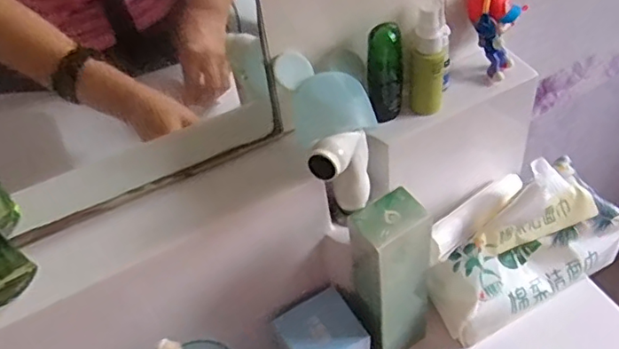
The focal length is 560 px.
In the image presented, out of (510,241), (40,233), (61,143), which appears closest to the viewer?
(40,233)

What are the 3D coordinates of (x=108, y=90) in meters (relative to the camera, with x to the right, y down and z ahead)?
(-0.217, -0.096, 0.685)

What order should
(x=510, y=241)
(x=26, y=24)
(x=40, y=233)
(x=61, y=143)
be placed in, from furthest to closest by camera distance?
(x=61, y=143), (x=26, y=24), (x=510, y=241), (x=40, y=233)

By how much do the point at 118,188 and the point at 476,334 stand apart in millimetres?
344

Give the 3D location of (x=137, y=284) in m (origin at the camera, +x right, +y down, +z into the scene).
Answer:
(-0.126, 0.083, 0.474)

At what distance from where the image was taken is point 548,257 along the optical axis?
0.536m

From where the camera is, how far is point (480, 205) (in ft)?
1.757

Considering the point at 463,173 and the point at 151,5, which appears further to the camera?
the point at 151,5

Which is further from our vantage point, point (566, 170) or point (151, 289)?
point (566, 170)

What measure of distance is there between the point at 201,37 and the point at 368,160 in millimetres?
411

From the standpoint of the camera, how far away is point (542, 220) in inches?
21.16

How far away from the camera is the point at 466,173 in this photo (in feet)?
1.947

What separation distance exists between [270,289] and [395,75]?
0.725 ft

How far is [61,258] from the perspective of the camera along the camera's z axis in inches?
17.38

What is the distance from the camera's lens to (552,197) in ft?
1.744

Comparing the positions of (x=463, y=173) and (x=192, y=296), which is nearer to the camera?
(x=192, y=296)

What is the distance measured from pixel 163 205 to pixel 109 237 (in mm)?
42

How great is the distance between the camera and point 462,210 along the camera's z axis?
52.5 cm

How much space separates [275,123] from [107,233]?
145mm

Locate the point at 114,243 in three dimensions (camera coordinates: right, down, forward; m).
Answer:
(-0.137, 0.050, 0.456)

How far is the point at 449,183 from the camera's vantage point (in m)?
0.585

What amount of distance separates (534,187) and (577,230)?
99 millimetres

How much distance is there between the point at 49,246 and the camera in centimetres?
43.7
